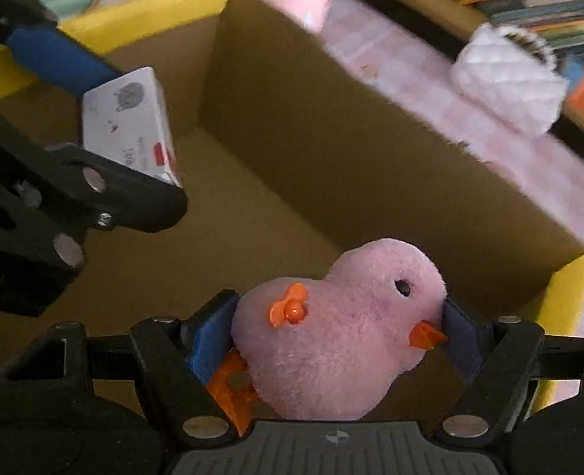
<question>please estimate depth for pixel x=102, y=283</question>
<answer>Roughly 22.8 cm from the viewpoint.</answer>
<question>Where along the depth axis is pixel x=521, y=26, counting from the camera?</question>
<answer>Its depth is about 46.8 cm.</answer>
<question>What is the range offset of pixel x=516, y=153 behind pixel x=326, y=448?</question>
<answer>Roughly 34.9 cm.</answer>
